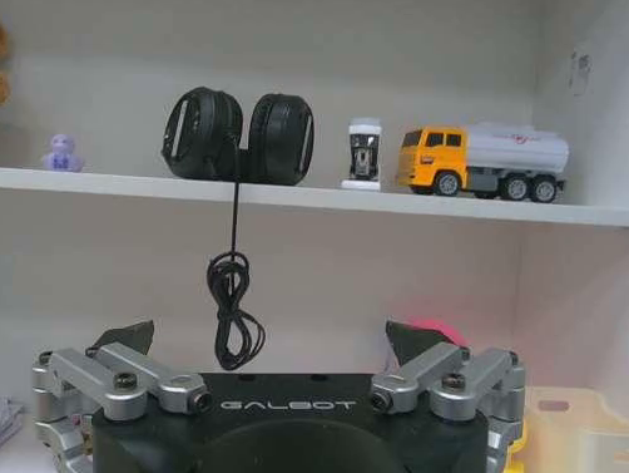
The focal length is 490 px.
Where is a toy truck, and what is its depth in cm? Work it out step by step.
Position in the image: (484, 159)
Opposite edges: (399, 156), (565, 167)
Size in pixels = sqrt((565 - 399)^2 + (167 - 156)^2) = 166 px
Actual size ≈ 20.2 cm
Depth = focal length * actual size / size in pixels = 490 * 20.2 / 166 = 59.6 cm
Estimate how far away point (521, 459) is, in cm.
55.2
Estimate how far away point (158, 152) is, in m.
0.693
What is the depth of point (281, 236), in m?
0.715
